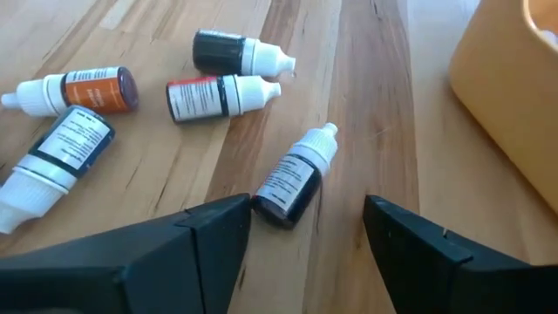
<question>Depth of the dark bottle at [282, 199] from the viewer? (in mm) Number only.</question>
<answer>98</answer>
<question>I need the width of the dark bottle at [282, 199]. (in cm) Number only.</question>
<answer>1.7</answer>
